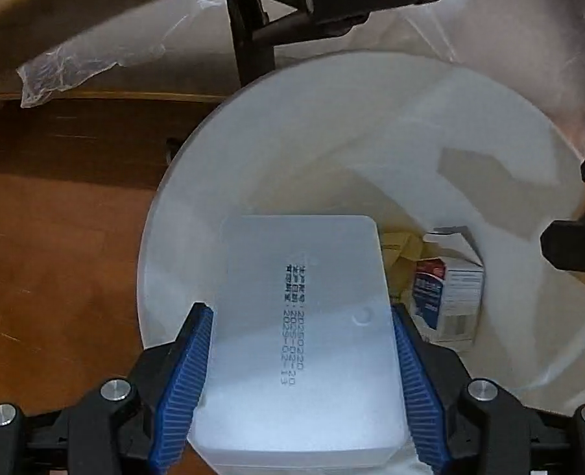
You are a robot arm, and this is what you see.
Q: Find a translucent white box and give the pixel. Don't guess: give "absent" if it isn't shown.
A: <301, 335>
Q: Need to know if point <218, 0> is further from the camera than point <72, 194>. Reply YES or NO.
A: NO
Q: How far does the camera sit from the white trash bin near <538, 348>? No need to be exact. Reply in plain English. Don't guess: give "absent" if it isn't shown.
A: The depth of the white trash bin near <538, 348> is 10 in.
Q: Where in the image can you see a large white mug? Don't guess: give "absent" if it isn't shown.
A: absent
